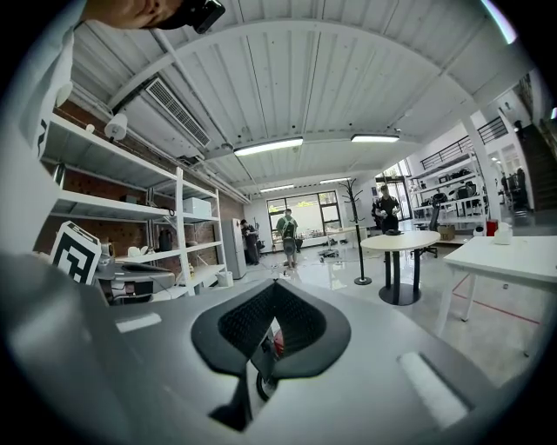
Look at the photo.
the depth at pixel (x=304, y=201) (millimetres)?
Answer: 5389 mm
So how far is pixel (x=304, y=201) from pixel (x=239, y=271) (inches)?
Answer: 147.6 in
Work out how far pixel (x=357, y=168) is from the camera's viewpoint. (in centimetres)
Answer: 395.8 cm
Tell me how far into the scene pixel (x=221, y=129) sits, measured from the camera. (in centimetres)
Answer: 164.8 cm
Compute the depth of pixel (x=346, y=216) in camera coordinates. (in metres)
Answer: 5.165 m
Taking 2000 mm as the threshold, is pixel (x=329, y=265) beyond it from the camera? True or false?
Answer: true
